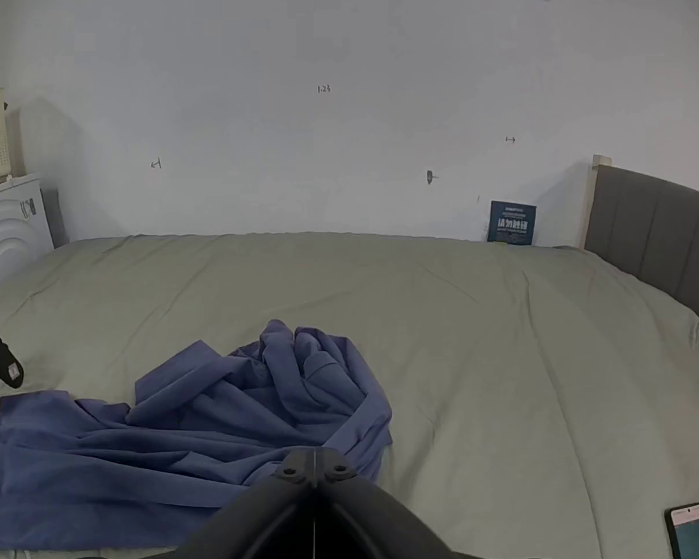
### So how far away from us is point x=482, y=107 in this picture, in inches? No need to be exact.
About 37in.

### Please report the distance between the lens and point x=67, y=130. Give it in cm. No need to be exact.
About 99cm.

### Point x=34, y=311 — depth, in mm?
About 494mm.

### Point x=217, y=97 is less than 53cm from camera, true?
No.

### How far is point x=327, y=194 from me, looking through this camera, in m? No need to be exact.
About 1.08m.

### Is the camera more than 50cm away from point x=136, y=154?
Yes.

